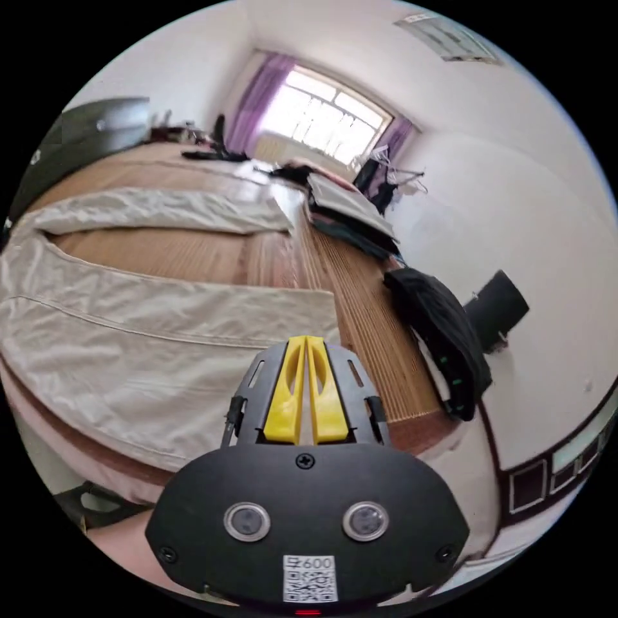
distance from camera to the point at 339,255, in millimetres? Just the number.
549
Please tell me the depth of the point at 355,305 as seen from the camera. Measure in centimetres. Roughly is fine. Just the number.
41
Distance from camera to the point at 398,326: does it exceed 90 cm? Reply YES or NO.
NO
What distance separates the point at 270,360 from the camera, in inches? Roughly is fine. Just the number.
4
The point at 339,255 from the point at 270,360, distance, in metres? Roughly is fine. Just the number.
0.52
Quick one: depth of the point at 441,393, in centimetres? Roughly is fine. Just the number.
34
